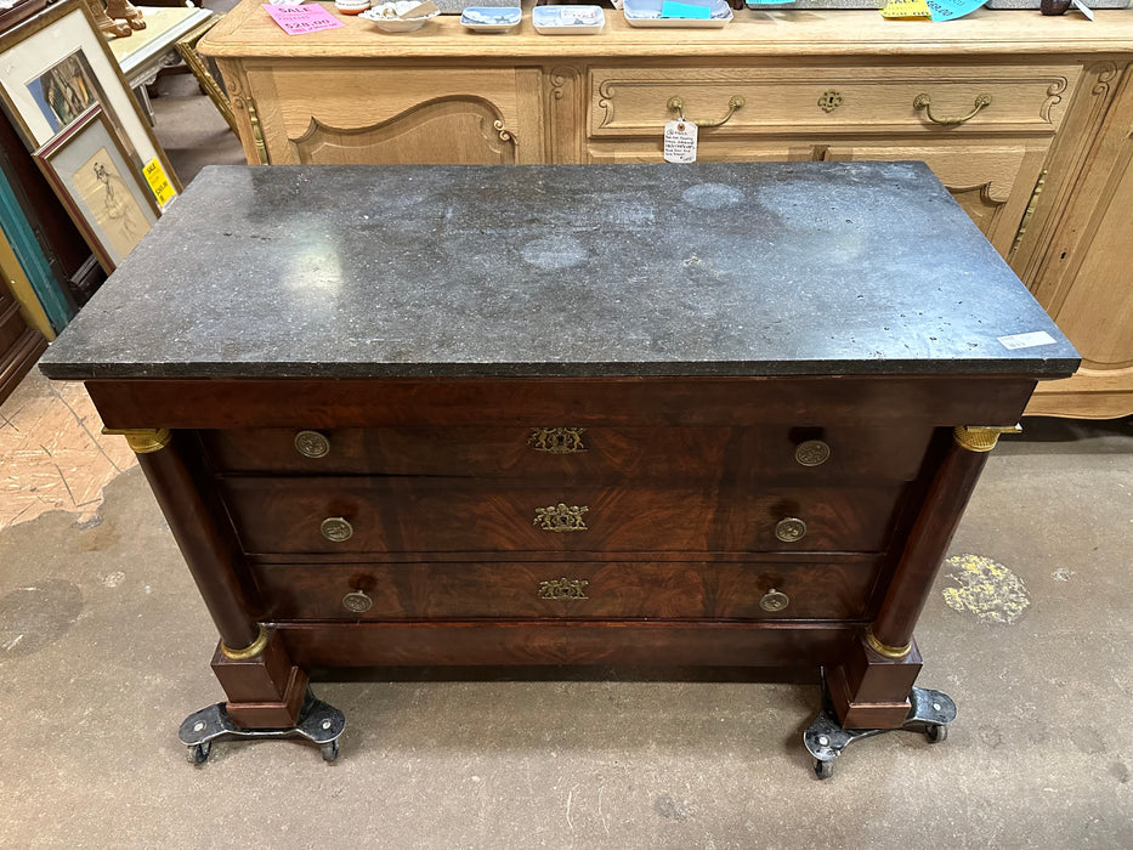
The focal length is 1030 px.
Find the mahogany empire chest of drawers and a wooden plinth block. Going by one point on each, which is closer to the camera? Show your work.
Mahogany empire chest of drawers: at (566, 418), depth ≈ 133.4 cm
Wooden plinth block: at (261, 687), depth ≈ 162.7 cm
Comparison: 133.4 < 162.7
Closer: mahogany empire chest of drawers
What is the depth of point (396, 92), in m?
1.823
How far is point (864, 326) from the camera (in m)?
1.314
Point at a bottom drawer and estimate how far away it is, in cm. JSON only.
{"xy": [566, 590], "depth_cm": 158.5}
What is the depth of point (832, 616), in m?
1.627
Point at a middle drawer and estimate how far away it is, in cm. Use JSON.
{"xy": [547, 515], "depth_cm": 148.2}
